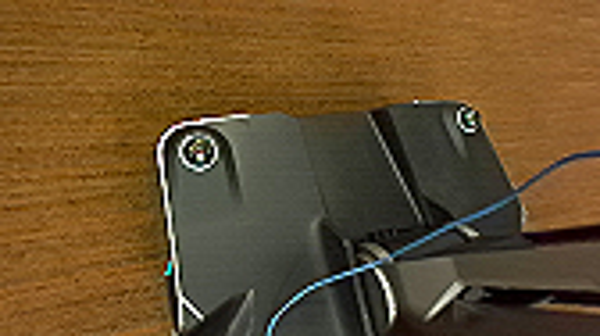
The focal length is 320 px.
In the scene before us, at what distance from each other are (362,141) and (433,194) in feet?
0.528

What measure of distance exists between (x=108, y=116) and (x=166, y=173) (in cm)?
28.1

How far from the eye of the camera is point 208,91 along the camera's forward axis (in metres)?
0.719

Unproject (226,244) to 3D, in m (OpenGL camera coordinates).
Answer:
(-0.099, -0.104, -0.437)

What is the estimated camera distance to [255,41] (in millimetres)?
867

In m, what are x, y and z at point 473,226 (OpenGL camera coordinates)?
(0.307, -0.104, -0.573)

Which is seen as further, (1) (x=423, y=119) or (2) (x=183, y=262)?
(1) (x=423, y=119)

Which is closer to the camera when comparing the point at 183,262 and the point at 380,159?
the point at 183,262

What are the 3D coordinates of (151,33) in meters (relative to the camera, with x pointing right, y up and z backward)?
(-0.371, 0.337, -0.812)

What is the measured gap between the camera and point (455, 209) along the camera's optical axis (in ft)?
1.908

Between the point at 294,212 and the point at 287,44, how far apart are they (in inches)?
22.35

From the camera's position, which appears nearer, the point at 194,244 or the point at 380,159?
the point at 194,244

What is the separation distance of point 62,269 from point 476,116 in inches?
33.19

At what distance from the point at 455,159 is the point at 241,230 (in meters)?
0.435

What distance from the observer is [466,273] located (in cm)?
30.6

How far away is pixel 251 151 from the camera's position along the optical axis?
1.631ft

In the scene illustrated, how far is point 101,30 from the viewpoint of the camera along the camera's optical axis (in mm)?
785

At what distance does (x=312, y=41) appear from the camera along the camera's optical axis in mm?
894

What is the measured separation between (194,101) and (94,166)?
22.6 cm

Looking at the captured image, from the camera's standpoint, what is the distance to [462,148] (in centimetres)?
64.4

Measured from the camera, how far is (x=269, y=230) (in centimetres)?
45.8
